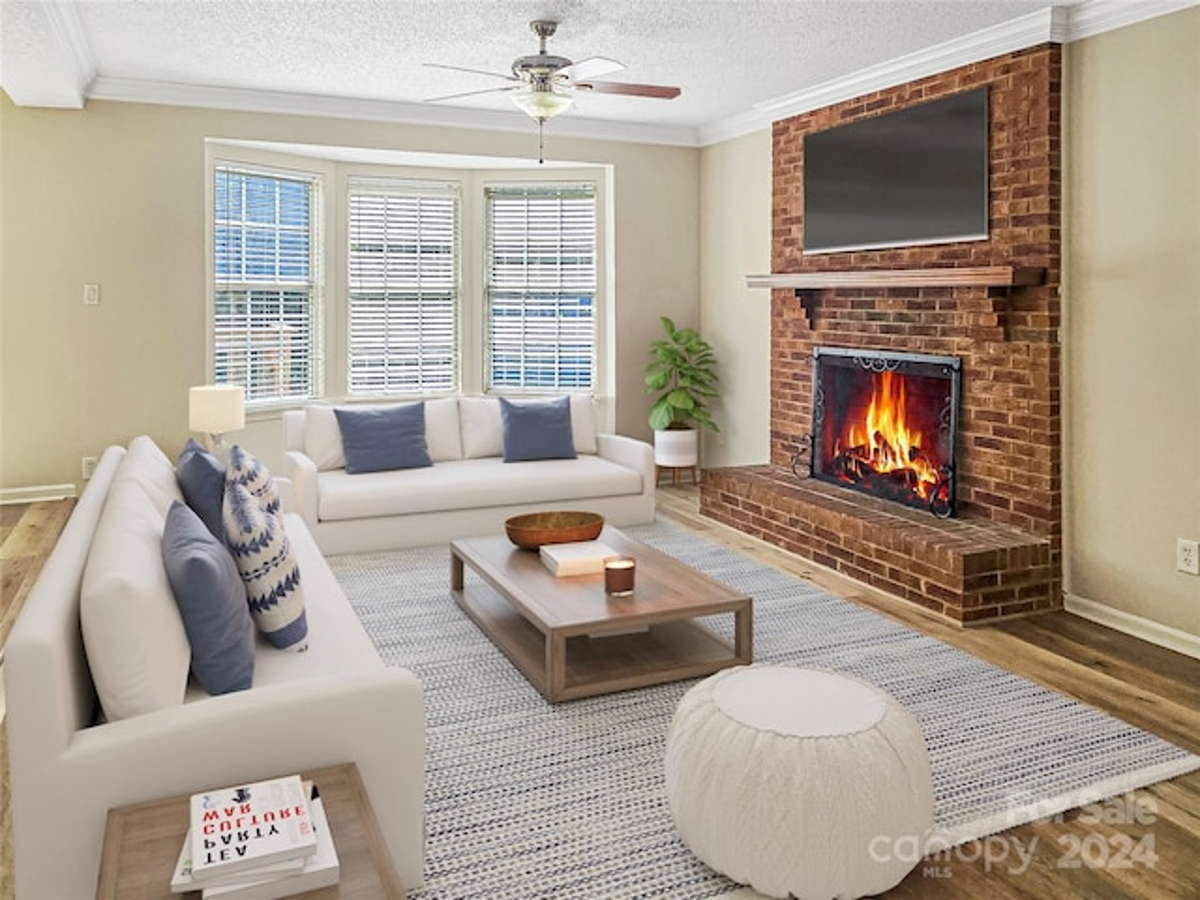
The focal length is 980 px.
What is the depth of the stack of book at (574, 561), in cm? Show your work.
Edges: (541, 562), (619, 553)
Actual size ~ 30.0 cm
Apparent size = sqrt((619 - 541)**2 + (562 - 553)**2) = 79 px
Depth = focal length * actual size / apparent size = 980 * 30.0 / 79 = 372.2 cm
